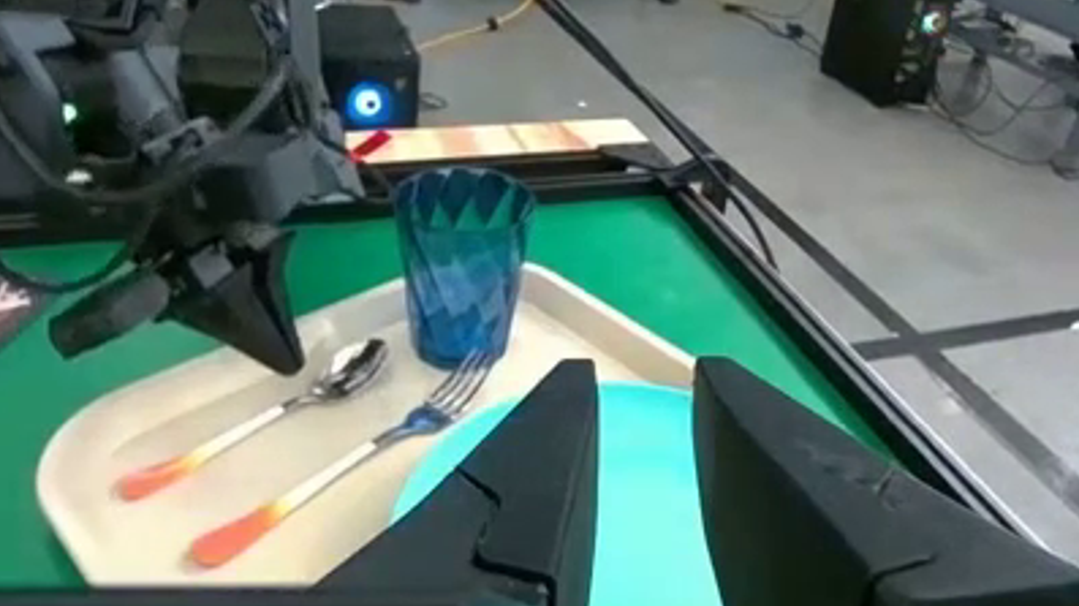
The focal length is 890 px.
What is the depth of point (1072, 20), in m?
3.10
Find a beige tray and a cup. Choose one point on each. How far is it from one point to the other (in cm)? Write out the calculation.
Beige tray: at (158, 414), depth ≈ 52.1 cm
Cup: at (466, 207), depth ≈ 59.1 cm
Difference across the image ≈ 21.2 cm
Depth difference = 59.1 - 52.1 = 7.0 cm
Total distance = √(difference across the image² + depth difference²) = √(21.2² + 7.0²) = 22.3 cm
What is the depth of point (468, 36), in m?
3.88
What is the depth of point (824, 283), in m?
2.42
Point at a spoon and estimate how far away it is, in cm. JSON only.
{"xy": [357, 360], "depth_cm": 57.3}
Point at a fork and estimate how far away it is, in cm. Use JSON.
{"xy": [248, 523], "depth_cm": 46.4}
